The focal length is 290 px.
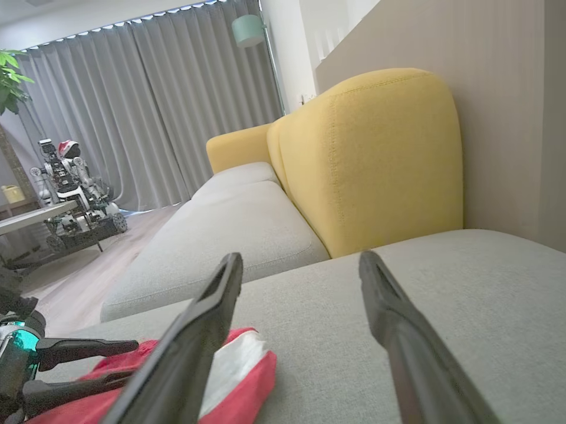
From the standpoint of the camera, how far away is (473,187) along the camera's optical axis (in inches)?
22.03

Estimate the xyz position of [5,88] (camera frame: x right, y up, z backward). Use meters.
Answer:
(-2.286, 1.021, -2.381)

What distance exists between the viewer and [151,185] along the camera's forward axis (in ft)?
10.76

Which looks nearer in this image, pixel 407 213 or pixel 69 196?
pixel 407 213

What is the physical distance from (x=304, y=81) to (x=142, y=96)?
2004 millimetres

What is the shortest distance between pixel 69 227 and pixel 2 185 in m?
0.76

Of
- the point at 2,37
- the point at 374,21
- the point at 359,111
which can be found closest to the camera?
the point at 359,111

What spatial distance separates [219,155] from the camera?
2.55m

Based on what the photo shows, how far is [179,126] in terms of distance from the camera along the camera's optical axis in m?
3.16

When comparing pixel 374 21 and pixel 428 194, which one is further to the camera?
pixel 374 21

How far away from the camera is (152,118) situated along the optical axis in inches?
122.25

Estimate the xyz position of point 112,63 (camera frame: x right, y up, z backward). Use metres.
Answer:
(-1.696, 1.488, -2.932)

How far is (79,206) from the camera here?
2.37m

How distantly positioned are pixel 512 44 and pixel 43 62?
3.85m

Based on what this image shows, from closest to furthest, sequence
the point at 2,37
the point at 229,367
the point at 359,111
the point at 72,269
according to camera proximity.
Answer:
1. the point at 229,367
2. the point at 359,111
3. the point at 72,269
4. the point at 2,37

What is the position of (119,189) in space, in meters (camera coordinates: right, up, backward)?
(-1.790, 0.251, -3.277)

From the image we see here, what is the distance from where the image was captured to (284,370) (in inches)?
11.45

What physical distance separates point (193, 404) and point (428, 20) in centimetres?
76.8

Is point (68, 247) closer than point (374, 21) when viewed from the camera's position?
No

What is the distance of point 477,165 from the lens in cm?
53.9

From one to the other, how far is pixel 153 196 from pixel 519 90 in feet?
11.21

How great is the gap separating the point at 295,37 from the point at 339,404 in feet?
6.82

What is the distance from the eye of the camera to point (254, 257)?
0.67 m
